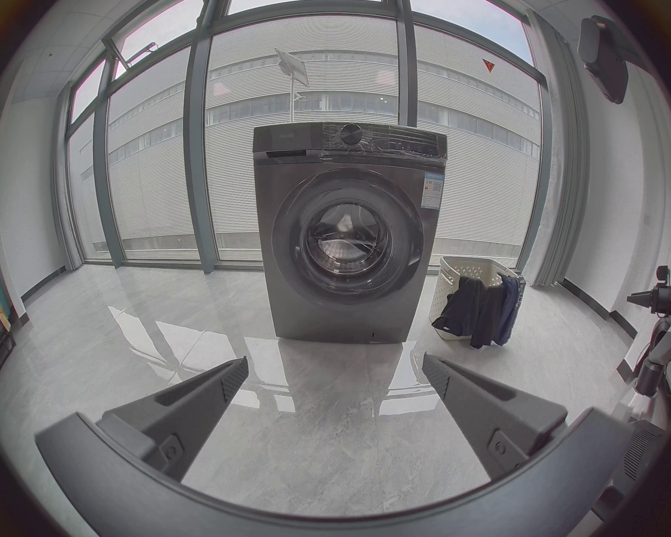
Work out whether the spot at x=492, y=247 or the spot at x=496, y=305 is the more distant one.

It's the spot at x=492, y=247.

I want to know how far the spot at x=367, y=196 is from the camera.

The camera is 0.535 m from the spot at x=367, y=196.

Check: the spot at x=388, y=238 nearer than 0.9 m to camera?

Yes.

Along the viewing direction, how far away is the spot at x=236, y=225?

I'd say 1.348 m.

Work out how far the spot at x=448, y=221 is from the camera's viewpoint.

About 1.337 m from the camera.

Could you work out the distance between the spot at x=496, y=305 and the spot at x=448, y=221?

That's roughly 0.892 m.

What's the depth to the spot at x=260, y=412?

The depth is 0.504 m.

